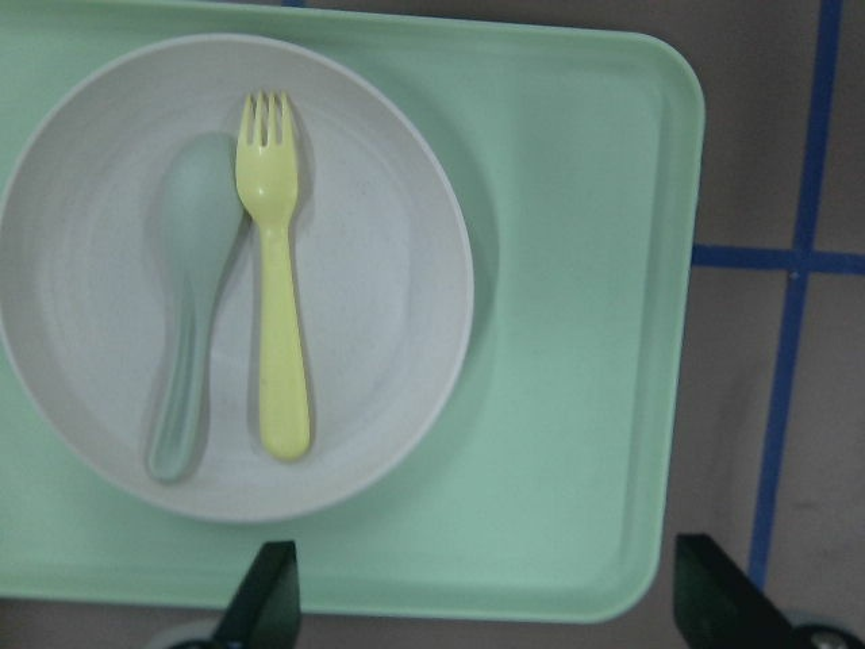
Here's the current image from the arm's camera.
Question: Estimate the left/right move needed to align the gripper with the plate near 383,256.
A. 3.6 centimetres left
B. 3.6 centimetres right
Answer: A

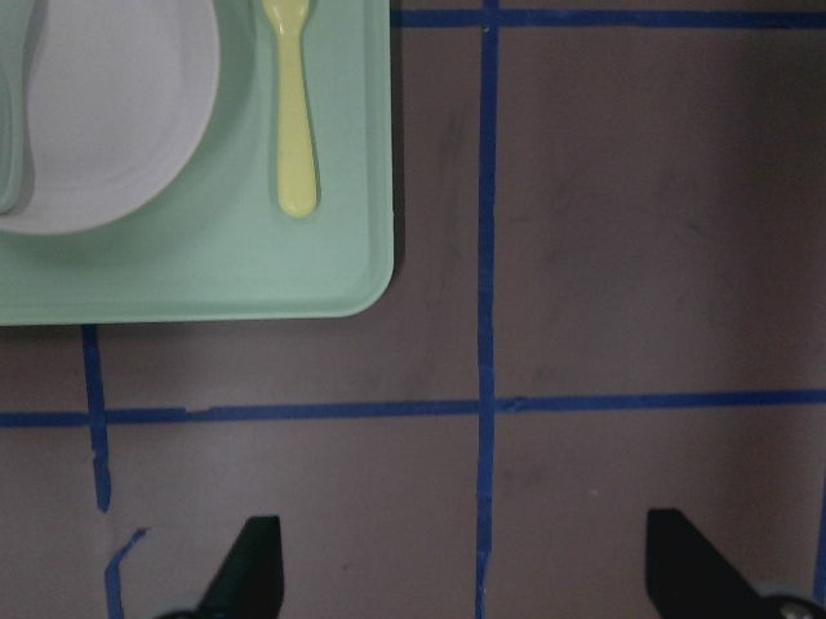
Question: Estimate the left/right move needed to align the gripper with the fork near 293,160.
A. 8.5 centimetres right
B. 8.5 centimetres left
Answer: B

